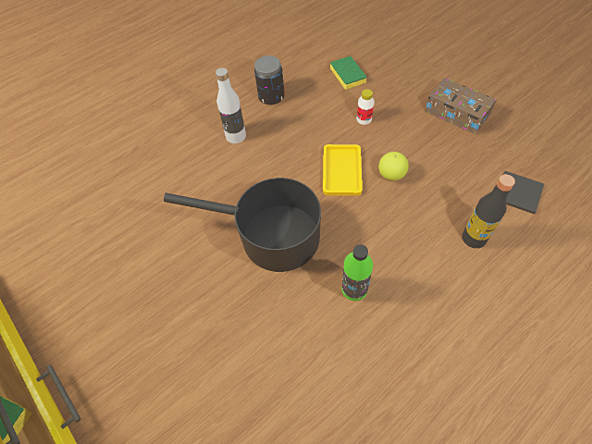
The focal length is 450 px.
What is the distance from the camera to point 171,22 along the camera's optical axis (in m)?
1.644

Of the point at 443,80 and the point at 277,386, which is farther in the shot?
the point at 443,80

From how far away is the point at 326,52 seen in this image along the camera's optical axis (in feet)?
4.968

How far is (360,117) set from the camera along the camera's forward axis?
131.2 centimetres

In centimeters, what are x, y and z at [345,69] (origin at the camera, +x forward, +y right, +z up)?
(142.5, 15.6, 48.1)

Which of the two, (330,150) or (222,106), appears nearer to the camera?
(222,106)

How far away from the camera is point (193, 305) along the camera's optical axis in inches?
41.25

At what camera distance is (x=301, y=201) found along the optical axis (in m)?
1.140

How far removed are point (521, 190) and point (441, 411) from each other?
608 millimetres

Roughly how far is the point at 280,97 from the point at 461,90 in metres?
0.528

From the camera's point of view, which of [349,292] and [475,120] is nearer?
[349,292]

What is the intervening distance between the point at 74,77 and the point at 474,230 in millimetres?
1338

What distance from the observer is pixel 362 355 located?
38.13 inches

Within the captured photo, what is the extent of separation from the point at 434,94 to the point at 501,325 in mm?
665

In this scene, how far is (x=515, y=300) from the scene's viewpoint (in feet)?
3.345

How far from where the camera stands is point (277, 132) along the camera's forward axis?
52.29 inches

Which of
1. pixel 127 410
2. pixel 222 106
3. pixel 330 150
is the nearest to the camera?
pixel 127 410

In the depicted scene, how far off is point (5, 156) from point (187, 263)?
0.692 meters

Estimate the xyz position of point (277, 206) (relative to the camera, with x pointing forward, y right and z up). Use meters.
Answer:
(1.182, -0.050, 0.040)

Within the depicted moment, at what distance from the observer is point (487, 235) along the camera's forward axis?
104.2 centimetres

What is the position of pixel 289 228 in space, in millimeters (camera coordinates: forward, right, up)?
(1145, -18, -15)

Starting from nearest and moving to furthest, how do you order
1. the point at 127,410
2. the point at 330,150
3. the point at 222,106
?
the point at 127,410, the point at 222,106, the point at 330,150

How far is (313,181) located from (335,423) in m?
0.607
